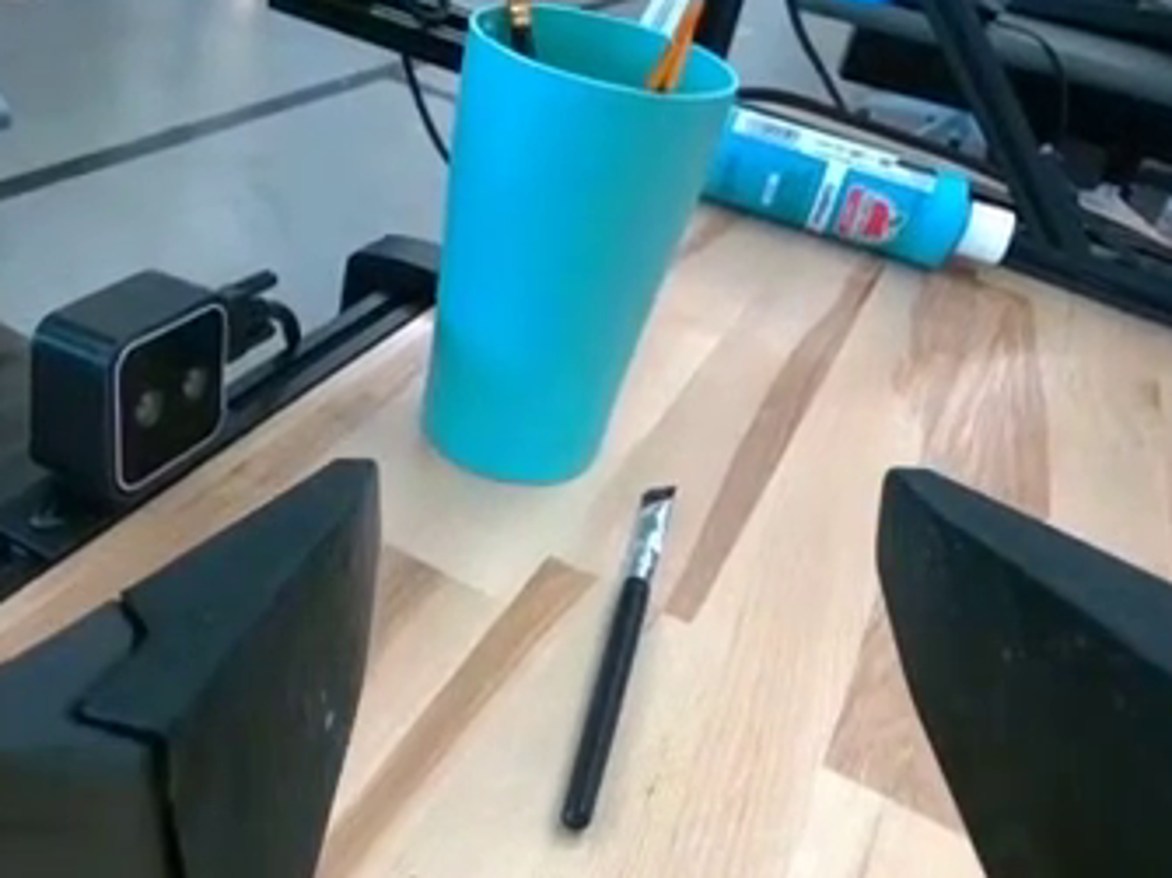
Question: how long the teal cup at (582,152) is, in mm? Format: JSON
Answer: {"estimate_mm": 144}

